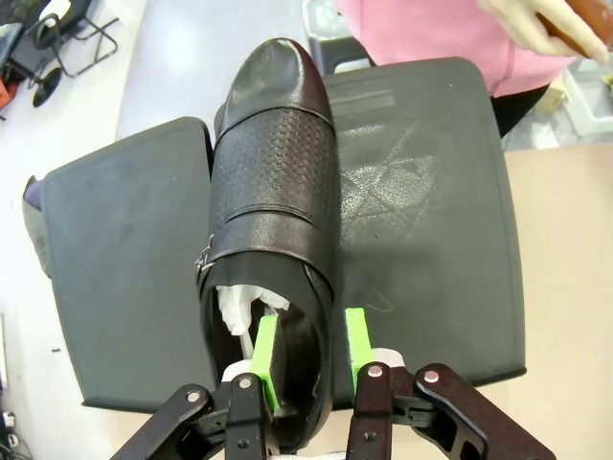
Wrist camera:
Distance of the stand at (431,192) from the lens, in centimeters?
23.4cm
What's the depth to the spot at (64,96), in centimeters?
184.4cm
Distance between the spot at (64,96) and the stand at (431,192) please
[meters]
2.579m
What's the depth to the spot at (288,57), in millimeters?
213mm
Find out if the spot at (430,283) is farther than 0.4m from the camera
no
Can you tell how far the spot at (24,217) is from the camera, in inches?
25.0in
